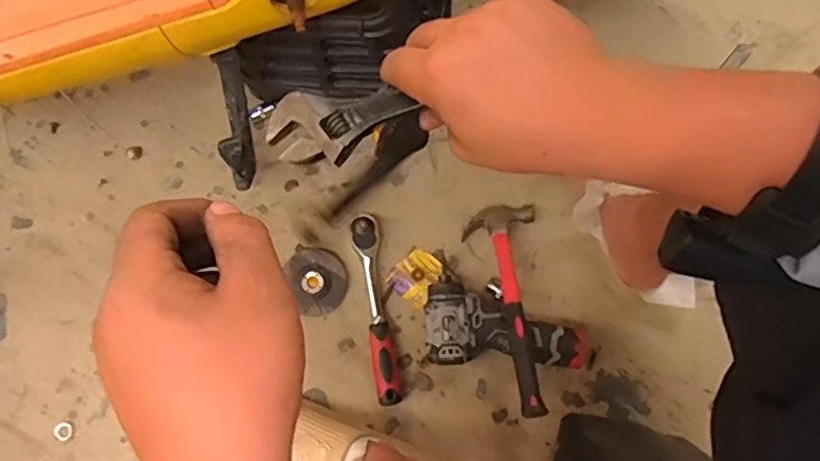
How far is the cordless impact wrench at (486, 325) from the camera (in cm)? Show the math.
Edge pixels: (426, 332), (582, 337)
Actual size parallel to the image plane ≈ 20.9 cm
Apparent size = sqrt((582 - 426)^2 + (337 - 332)^2) = 156 px
Focal length ≈ 610 px
Distance from the camera = focal length * actual size / apparent size = 610 * 20.9 / 156 = 81.7 cm
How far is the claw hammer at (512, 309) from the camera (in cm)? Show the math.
Edge pixels: (509, 205), (523, 416)
Actual size parallel to the image plane ≈ 27.5 cm
Apparent size = sqrt((523 - 509)^2 + (416 - 205)^2) = 211 px
Distance from the camera = focal length * actual size / apparent size = 610 * 27.5 / 211 = 79.5 cm
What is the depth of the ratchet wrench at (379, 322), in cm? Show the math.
Edge pixels: (362, 214), (393, 405)
Actual size parallel to the image plane ≈ 25.9 cm
Apparent size = sqrt((393 - 362)^2 + (405 - 214)^2) = 193 px
Distance from the camera = focal length * actual size / apparent size = 610 * 25.9 / 193 = 81.9 cm
